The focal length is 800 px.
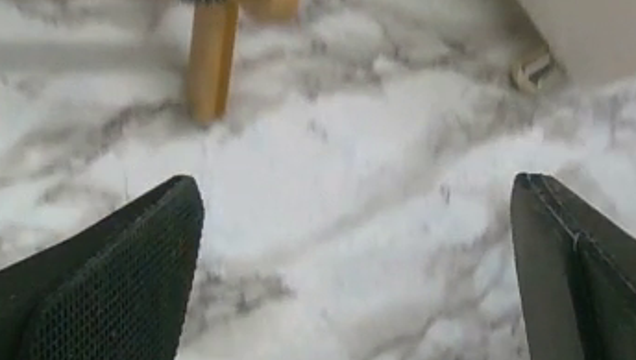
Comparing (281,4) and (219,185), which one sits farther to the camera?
(219,185)

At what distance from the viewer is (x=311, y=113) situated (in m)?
0.417

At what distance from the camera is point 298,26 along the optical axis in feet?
1.405

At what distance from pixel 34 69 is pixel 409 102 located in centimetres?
19.3

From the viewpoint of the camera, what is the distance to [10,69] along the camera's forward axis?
364 millimetres

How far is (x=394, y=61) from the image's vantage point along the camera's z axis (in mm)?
446

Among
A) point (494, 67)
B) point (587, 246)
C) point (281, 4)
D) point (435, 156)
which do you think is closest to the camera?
point (587, 246)

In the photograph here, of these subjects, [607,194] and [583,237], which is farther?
[607,194]

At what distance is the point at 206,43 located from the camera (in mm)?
359

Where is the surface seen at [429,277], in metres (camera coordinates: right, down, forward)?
(0.059, 0.050, 0.418)

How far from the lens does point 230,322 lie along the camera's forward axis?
37.2cm

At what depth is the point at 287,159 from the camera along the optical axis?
1.329 feet

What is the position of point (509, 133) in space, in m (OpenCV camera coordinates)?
(0.113, -0.028, 0.465)

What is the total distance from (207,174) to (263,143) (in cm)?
3.3

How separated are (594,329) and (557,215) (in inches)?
1.01

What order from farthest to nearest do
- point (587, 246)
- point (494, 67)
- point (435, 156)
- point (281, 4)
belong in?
point (494, 67)
point (435, 156)
point (281, 4)
point (587, 246)

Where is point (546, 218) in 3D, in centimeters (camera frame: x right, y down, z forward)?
(3.4, 0.6, 11.9)

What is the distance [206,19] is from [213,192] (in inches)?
3.23

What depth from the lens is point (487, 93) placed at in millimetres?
467

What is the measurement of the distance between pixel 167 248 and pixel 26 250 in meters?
0.238

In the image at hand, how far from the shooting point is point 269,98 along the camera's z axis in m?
0.410

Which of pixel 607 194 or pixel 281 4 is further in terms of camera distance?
pixel 607 194

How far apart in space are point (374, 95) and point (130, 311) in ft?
1.091
